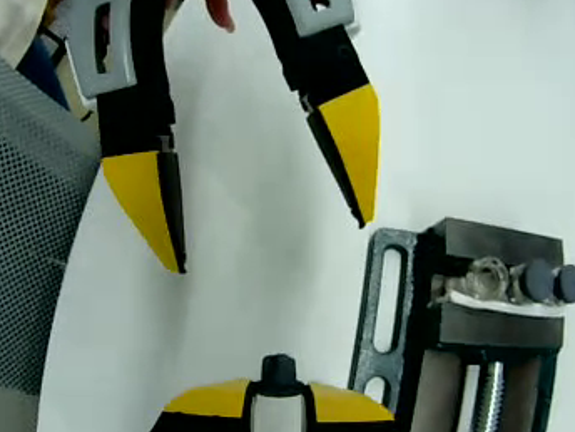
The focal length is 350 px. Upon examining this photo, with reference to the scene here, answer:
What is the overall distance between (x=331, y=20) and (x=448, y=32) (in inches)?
9.61

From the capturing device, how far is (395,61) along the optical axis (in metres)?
0.256

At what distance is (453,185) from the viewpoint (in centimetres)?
21.7

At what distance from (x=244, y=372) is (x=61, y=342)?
4.71 inches

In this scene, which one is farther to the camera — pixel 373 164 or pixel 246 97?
pixel 246 97

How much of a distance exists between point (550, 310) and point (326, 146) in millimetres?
142

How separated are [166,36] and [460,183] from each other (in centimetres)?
26.6

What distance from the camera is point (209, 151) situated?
22.6cm

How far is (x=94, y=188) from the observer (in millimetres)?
219

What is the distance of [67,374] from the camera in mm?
174

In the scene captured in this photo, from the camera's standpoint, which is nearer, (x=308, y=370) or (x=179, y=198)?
(x=179, y=198)

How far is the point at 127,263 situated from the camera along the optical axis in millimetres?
200

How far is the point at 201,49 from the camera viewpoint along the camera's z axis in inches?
10.31

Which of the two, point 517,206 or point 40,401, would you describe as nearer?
point 40,401

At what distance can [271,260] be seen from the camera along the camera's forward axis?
200mm

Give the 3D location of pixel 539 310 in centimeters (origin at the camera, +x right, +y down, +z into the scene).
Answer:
(12.6, 4.7, 14.0)

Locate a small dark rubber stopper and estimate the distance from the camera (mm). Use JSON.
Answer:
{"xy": [279, 370], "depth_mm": 122}

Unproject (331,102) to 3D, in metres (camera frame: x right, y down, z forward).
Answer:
(0.014, -0.035, 0.107)
